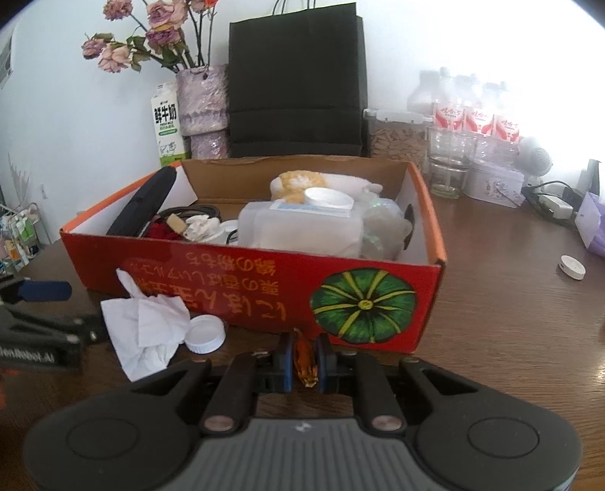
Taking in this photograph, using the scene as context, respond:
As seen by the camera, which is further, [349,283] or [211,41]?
[211,41]

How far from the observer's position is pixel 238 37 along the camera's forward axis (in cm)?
43.6

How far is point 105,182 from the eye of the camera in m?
0.876

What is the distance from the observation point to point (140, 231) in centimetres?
24.1

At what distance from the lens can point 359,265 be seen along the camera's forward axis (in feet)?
0.461

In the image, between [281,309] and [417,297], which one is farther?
[281,309]

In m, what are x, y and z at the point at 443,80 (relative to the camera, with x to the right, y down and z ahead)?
(0.265, -0.323, 0.431)

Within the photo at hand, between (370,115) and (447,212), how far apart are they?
207 mm

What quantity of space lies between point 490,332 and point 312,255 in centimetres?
15.4

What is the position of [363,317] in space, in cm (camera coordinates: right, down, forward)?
(3.5, 4.1, 15.8)

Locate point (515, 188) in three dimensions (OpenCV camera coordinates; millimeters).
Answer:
(361, -107, 380)

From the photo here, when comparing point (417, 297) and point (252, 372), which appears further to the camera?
point (417, 297)

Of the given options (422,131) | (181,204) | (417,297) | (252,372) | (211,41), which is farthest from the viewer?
(211,41)

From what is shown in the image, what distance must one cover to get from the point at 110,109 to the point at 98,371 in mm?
931

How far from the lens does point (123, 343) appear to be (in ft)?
0.466

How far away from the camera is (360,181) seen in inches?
12.00

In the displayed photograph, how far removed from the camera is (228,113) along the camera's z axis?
0.544m

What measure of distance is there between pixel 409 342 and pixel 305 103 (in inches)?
17.34

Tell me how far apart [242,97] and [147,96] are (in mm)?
406

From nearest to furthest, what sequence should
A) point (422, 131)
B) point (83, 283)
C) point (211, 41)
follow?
1. point (83, 283)
2. point (422, 131)
3. point (211, 41)

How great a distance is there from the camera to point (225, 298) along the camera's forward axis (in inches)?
7.11

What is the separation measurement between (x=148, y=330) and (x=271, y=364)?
0.333ft

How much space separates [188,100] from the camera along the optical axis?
1.656ft
